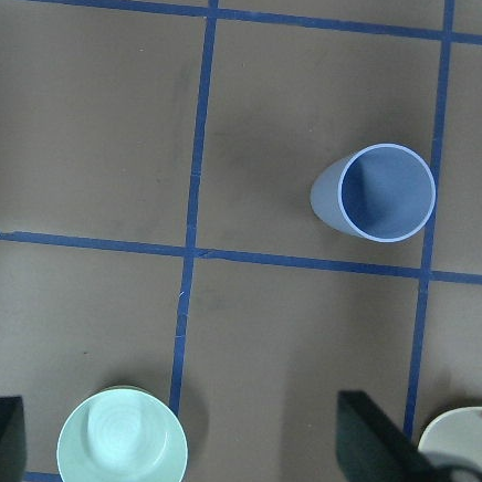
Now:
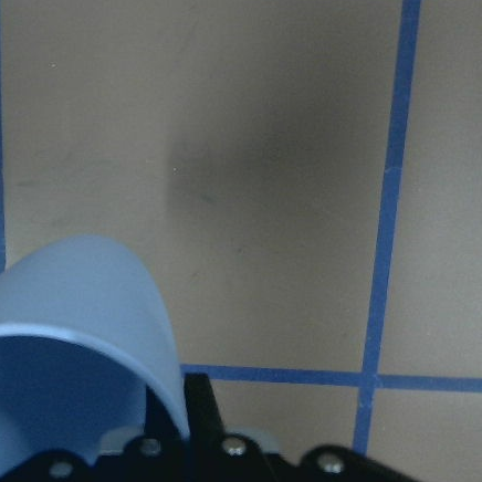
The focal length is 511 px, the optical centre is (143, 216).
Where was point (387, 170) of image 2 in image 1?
[434, 139]
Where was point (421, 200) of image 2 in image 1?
[454, 158]
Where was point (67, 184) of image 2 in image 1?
[244, 135]
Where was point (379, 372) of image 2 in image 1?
[431, 268]
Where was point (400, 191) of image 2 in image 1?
[442, 152]
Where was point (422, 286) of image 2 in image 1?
[456, 212]
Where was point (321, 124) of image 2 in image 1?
[396, 110]
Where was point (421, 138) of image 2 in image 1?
[453, 122]
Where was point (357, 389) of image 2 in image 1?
[418, 280]
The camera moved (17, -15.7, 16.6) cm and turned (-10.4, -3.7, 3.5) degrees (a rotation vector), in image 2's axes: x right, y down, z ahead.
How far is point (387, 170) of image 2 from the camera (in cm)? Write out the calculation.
Match in image 1: (434, 139)
Lens distortion: small
Corrected for the turn = (434, 139) rotated by (10.4, 3.7, -3.5) degrees = (487, 14)
Disparity in y = 14 - 170 = -156 px
Pixels from centre = 14 - 216 = -202 px
Depth = (focal length · move down - pixels from centre · move ahead) / disparity = (511 · (-15.7) - (-202) · 16.6) / (-156) = (-8022.7 - (-3353.2)) / (-156) = -4669.5 / (-156) = 29.9 cm
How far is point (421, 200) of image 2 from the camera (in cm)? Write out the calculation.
Match in image 1: (454, 158)
Lens distortion: small
Corrected for the turn = (454, 158) rotated by (10.4, 3.7, -3.5) degrees = (509, 34)
Disparity in y = 34 - 200 = -166 px
Pixels from centre = 34 - 216 = -182 px
Depth = (focal length · move down - pixels from centre · move ahead) / disparity = (511 · (-15.7) - (-182) · 16.6) / (-166) = (-8022.7 - (-3021.2)) / (-166) = -5001.5 / (-166) = 30.1 cm
